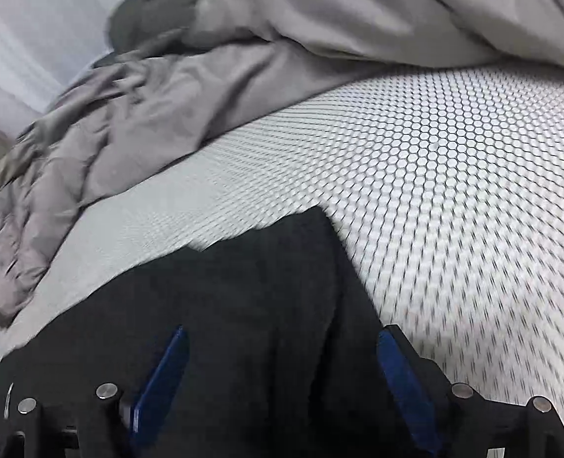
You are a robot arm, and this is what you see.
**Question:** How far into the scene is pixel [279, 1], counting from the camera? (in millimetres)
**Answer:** 270mm from the camera.

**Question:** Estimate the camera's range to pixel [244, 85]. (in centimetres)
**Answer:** Roughly 35.8cm.

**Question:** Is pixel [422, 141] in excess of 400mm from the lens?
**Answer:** No

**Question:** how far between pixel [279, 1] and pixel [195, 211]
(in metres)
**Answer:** I get 0.259m.

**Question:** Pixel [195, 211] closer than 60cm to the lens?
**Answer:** Yes

